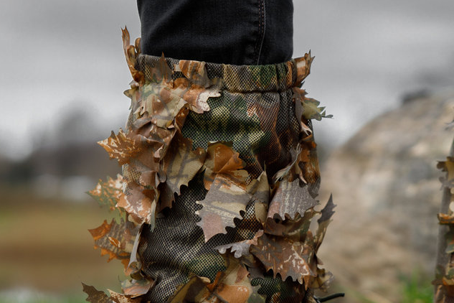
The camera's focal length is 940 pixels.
(1) Find the distance between the black jeans and the camera. (in inches)
Solution: Roughly 34.0 inches from the viewpoint.
